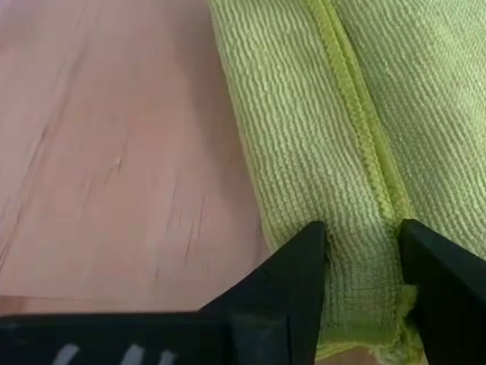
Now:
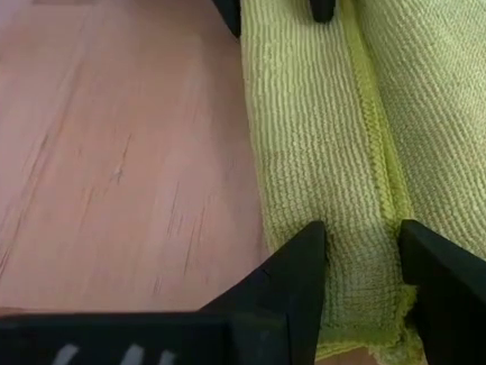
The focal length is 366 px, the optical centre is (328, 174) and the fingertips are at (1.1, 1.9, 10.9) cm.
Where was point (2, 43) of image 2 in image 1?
[0, 31]
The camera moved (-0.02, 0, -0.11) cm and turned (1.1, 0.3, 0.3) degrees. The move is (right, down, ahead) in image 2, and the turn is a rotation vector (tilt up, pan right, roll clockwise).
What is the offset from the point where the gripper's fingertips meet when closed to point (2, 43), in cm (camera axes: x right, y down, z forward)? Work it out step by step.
Match in image 1: (0, 31)
Lens distortion: small
Corrected for the turn = (0, 31) rotated by (-1.1, -0.3, -0.3) degrees = (-2, 40)
Parallax in x = -2 - 2 = -4 px, too small to triangulate
Depth by eye ~ 14.1 cm
Right of the camera ~ -12.7 cm
Down from the camera ~ -5.1 cm
From the fingertips = (right, down, depth) - fingertips = (-12.7, -5.1, 14.1) - (1.1, 1.9, 10.9) = (-13.8, -7.0, 3.2) cm
Is that point where the fingertips would close? no
